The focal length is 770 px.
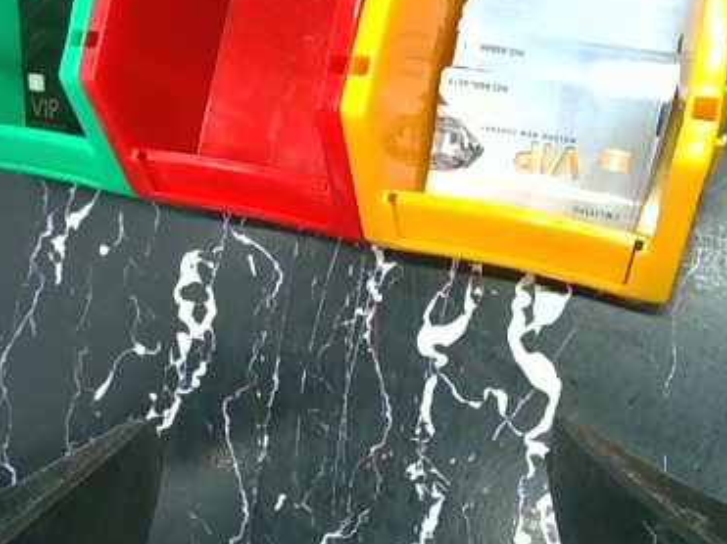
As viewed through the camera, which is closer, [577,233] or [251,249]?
[577,233]

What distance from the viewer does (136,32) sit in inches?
13.15

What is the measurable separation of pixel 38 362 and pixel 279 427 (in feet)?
0.50

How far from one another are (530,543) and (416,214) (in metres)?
0.14

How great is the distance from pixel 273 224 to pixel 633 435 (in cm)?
18.8

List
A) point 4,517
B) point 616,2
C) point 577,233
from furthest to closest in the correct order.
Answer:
point 616,2 > point 577,233 > point 4,517

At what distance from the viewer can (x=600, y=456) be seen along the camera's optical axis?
11.9 centimetres

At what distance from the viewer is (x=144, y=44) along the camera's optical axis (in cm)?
34.0

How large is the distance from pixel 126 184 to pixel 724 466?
28.5 centimetres

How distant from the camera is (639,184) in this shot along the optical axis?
0.989 feet

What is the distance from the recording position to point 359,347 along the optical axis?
34.9 cm

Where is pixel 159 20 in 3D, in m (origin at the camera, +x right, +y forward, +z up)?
(-0.090, 0.346, 0.110)

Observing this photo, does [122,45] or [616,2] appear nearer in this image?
[616,2]

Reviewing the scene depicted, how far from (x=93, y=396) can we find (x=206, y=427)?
72 mm

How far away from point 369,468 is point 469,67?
177mm

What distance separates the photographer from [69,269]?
0.42m

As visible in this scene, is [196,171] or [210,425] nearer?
[196,171]

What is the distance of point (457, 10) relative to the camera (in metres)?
0.32

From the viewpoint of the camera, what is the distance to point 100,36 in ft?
1.04

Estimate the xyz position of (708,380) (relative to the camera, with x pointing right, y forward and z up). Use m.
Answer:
(0.133, 0.294, -0.042)

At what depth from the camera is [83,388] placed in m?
0.41

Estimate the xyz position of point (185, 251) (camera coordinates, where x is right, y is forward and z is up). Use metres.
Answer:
(-0.090, 0.389, 0.010)

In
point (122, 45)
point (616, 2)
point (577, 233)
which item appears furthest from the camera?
point (122, 45)
